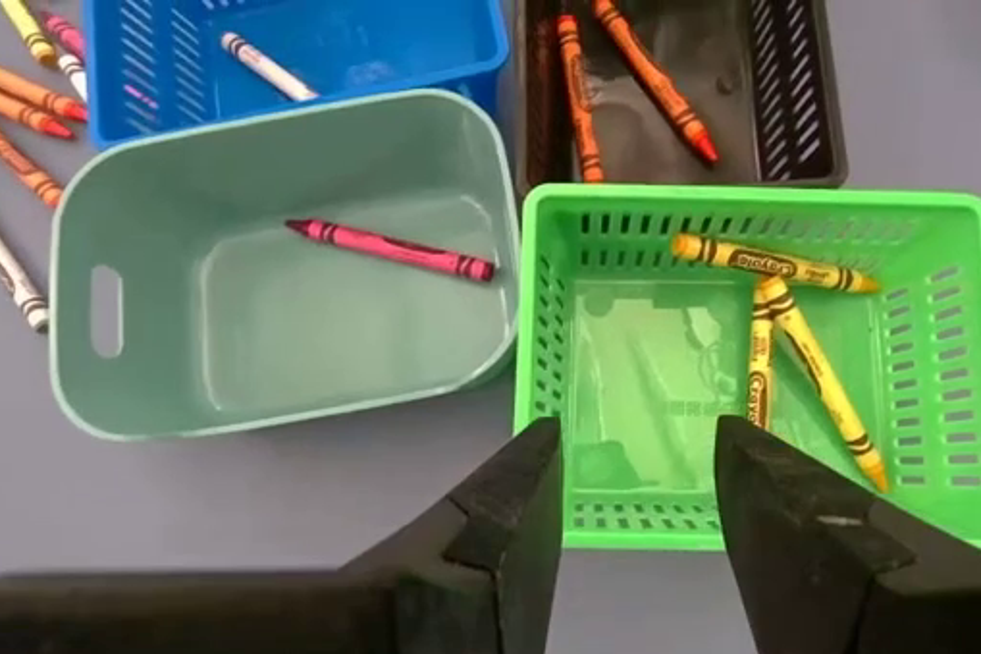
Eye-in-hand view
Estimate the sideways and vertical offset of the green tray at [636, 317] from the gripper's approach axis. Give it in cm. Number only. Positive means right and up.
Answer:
[1.2, -2.2]
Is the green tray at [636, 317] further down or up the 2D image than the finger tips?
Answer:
up
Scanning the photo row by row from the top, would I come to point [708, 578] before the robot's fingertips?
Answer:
no
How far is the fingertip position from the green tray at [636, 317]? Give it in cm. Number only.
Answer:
14.7
